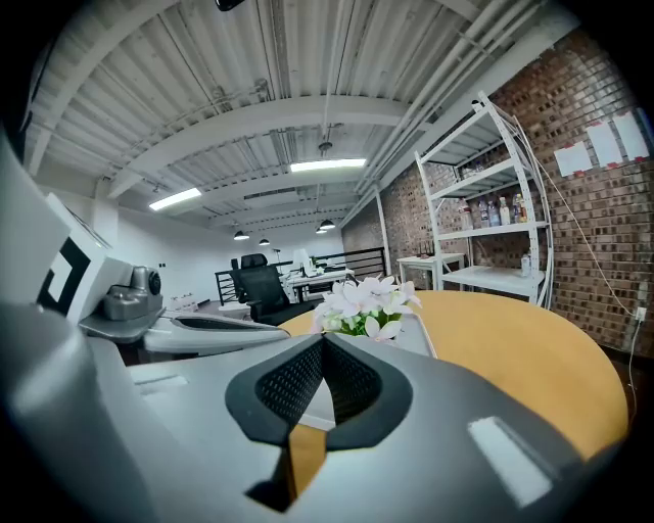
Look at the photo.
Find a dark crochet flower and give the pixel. I can't tell, because I don't see any dark crochet flower.
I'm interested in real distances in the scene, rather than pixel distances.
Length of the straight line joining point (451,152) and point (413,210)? 5 ft
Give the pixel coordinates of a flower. (367,303)
